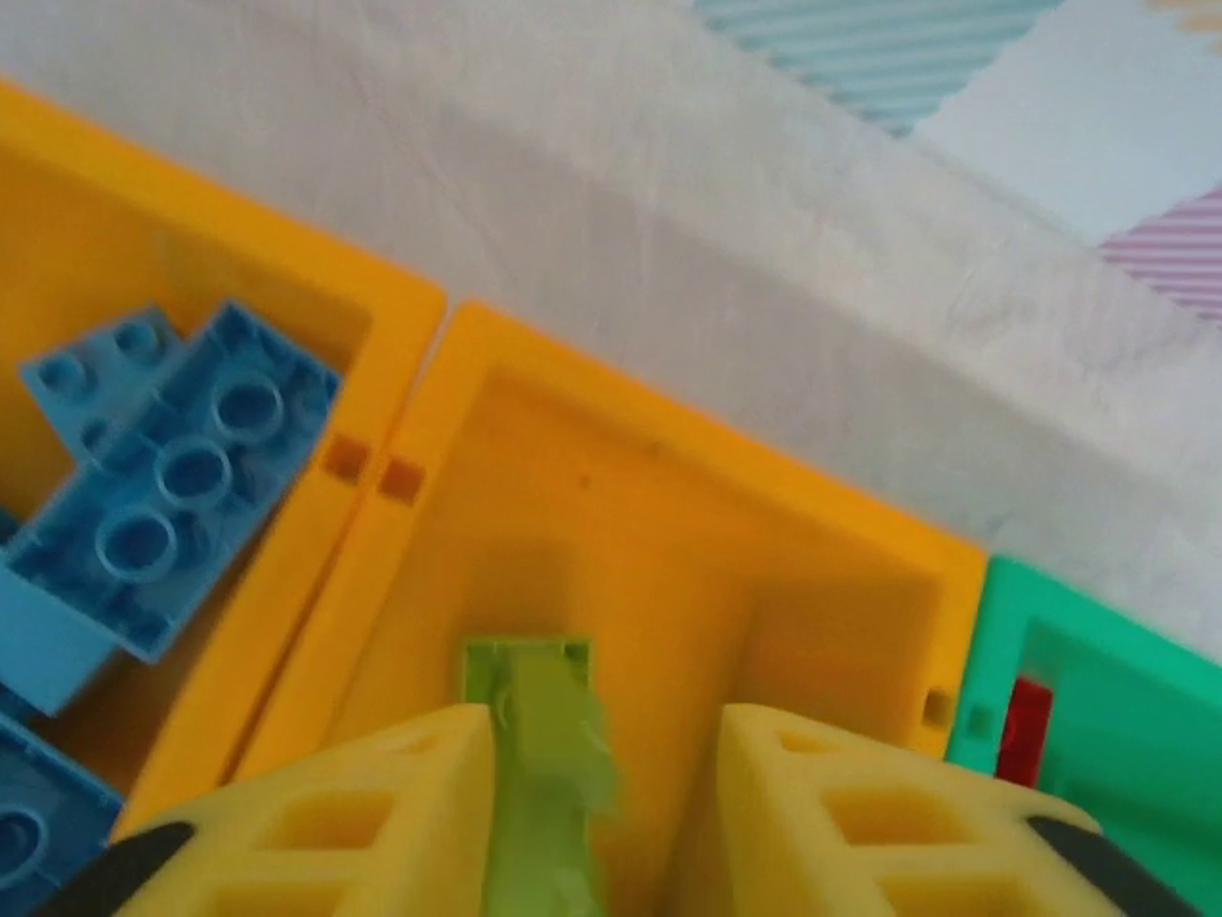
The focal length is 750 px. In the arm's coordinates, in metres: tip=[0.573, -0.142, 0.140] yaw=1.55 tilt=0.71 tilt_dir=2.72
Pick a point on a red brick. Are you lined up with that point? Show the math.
Red brick: pixel (1026, 728)
Where the gripper would land if lowered vertically: (486, 681)
Gap right in the image ≈ 0.154 m
Gap up in the image ≈ -0.020 m
Image right, in the arm's axes = (cos(yaw), sin(yaw)) = (cos(1.55), sin(1.55)) = (0.021, 1.000)
Image up, in the arm's axes = (-sin(yaw), cos(yaw)) = (-1.000, 0.021)
Move = gap right · image right + gap up · image up = 0.154 · (0.021, 1.000) + (-0.020) · (-1.000, 0.021) = (0.023, 0.154) m
New position = tip + move = (0.573, -0.142) + (0.023, 0.154) = (0.596, 0.012) m
Length of the move = √(0.023² + 0.154²) = 0.156 m
Lined up (within 0.02 m)? 0.156 ≥ 0.02, so no
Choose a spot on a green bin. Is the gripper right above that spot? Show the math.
Green bin: pixel (1117, 717)
Where the gripper would land if lowered vertically: (486, 681)
Gap right in the image ≈ 0.174 m
Gap up in the image ≈ -0.015 m
Image right, in the arm's axes = (cos(yaw), sin(yaw)) = (cos(1.55), sin(1.55)) = (0.021, 1.000)
Image up, in the arm's axes = (-sin(yaw), cos(yaw)) = (-1.000, 0.021)
Move = gap right · image right + gap up · image up = 0.174 · (0.021, 1.000) + (-0.015) · (-1.000, 0.021) = (0.019, 0.174) m
New position = tip + move = (0.573, -0.142) + (0.019, 0.174) = (0.592, 0.032) m
Length of the move = √(0.019² + 0.174²) = 0.175 m
Lined up (within 0.02 m)? 0.175 ≥ 0.02, so no
